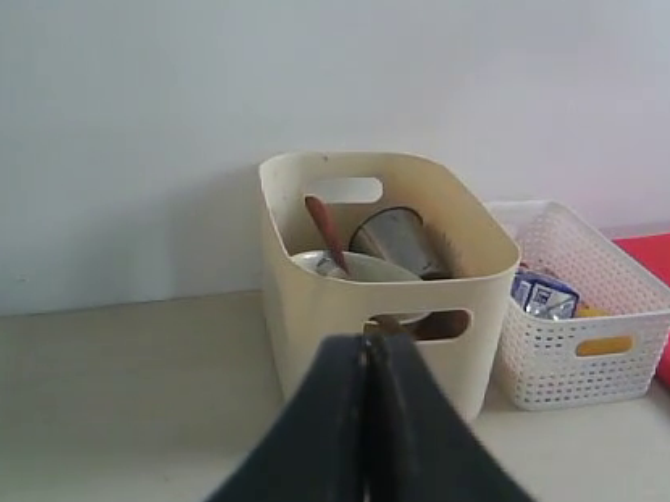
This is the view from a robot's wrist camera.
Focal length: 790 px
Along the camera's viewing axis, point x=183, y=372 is 66 centimetres out.
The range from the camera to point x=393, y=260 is 66 centimetres.
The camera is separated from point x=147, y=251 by 72 centimetres.
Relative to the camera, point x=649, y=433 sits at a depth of 62 centimetres.
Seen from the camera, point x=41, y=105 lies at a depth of 63 centimetres.
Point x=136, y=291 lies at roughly 73 centimetres from the camera.
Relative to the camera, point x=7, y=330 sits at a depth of 70 centimetres.
